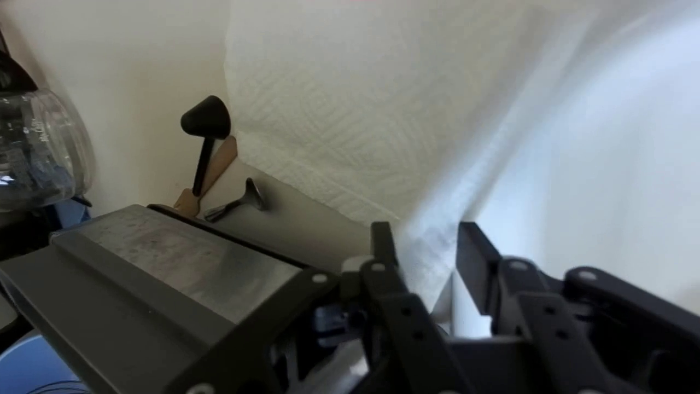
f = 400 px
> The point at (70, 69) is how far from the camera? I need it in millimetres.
About 504 millimetres.
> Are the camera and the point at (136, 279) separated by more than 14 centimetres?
Yes.
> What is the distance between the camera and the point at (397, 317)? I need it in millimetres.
About 95 millimetres.
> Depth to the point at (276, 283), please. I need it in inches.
About 8.8 inches.
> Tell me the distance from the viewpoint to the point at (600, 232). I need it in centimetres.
About 30.5 centimetres.
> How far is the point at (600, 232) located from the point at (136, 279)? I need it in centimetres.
About 32.3 centimetres.
